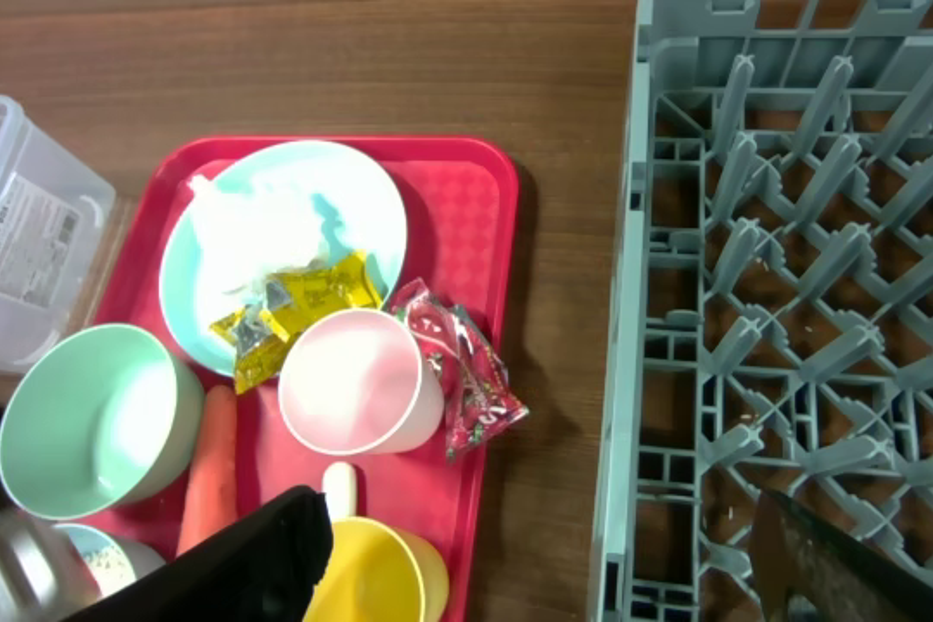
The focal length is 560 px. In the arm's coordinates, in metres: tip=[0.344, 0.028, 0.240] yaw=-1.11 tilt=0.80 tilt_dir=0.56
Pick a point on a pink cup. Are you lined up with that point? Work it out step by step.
Pink cup: pixel (348, 380)
Spot straight below the gripper: (576, 522)
Gap right in the image ~ -0.135 m
Gap up in the image ~ 0.078 m
Image right, in the arm's axes = (cos(yaw), sin(yaw)) = (cos(-1.11), sin(-1.11)) = (0.445, -0.896)
Image up, in the arm's axes = (-sin(yaw), cos(yaw)) = (0.896, 0.445)
Move = gap right * image right + gap up * image up = -0.135 * (0.445, -0.896) + 0.078 * (0.896, 0.445) = (0.010, 0.156) m
Target = tip + move = (0.344, 0.028) + (0.010, 0.156) = (0.354, 0.184) m
Length of the move = sqrt(0.010**2 + 0.156**2) = 0.156 m
Lined up (within 0.02 m)? 0.156 >= 0.02, so no
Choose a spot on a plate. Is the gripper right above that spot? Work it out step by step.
Plate: pixel (370, 201)
Spot straight below the gripper: (576, 522)
Gap right in the image ~ -0.150 m
Gap up in the image ~ 0.223 m
Image right, in the arm's axes = (cos(yaw), sin(yaw)) = (cos(-1.11), sin(-1.11)) = (0.445, -0.896)
Image up, in the arm's axes = (-sin(yaw), cos(yaw)) = (0.896, 0.445)
Move = gap right * image right + gap up * image up = -0.150 * (0.445, -0.896) + 0.223 * (0.896, 0.445) = (0.133, 0.234) m
Target = tip + move = (0.344, 0.028) + (0.133, 0.234) = (0.477, 0.262) m
Length of the move = sqrt(0.133**2 + 0.234**2) = 0.269 m
Lined up (within 0.02 m)? 0.269 >= 0.02, so no
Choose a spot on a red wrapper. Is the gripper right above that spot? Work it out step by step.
Red wrapper: pixel (462, 374)
Spot straight below the gripper: (576, 522)
Gap right in the image ~ -0.065 m
Gap up in the image ~ 0.080 m
Image right, in the arm's axes = (cos(yaw), sin(yaw)) = (cos(-1.11), sin(-1.11)) = (0.445, -0.896)
Image up, in the arm's axes = (-sin(yaw), cos(yaw)) = (0.896, 0.445)
Move = gap right * image right + gap up * image up = -0.065 * (0.445, -0.896) + 0.080 * (0.896, 0.445) = (0.043, 0.094) m
Target = tip + move = (0.344, 0.028) + (0.043, 0.094) = (0.387, 0.122) m
Length of the move = sqrt(0.043**2 + 0.094**2) = 0.103 m
Lined up (within 0.02 m)? 0.103 >= 0.02, so no
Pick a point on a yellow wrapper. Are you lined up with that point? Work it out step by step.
Yellow wrapper: pixel (298, 303)
Spot straight below the gripper: (576, 522)
Gap right in the image ~ -0.164 m
Gap up in the image ~ 0.122 m
Image right, in the arm's axes = (cos(yaw), sin(yaw)) = (cos(-1.11), sin(-1.11)) = (0.445, -0.896)
Image up, in the arm's axes = (-sin(yaw), cos(yaw)) = (0.896, 0.445)
Move = gap right * image right + gap up * image up = -0.164 * (0.445, -0.896) + 0.122 * (0.896, 0.445) = (0.036, 0.201) m
Target = tip + move = (0.344, 0.028) + (0.036, 0.201) = (0.380, 0.229) m
Length of the move = sqrt(0.036**2 + 0.201**2) = 0.204 m
Lined up (within 0.02 m)? 0.204 >= 0.02, so no
